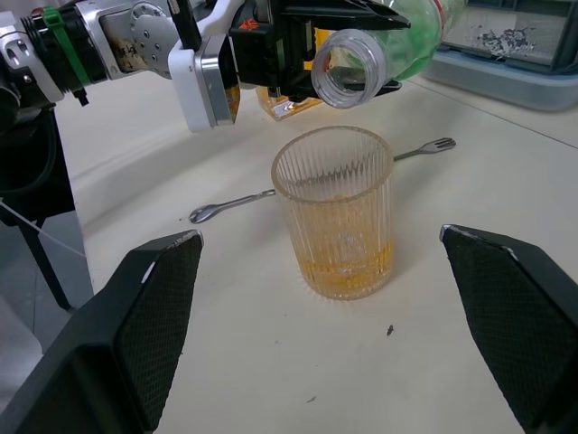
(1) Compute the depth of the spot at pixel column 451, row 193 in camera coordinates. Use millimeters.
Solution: 279 millimeters
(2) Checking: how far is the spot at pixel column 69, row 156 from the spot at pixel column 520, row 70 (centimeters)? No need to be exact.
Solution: 50 centimeters
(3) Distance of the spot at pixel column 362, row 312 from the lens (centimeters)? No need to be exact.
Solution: 23 centimeters
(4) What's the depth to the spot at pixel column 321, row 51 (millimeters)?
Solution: 203 millimeters
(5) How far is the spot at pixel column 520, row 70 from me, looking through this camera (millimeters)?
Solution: 322 millimeters
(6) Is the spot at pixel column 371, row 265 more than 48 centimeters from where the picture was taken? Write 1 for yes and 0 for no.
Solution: 0
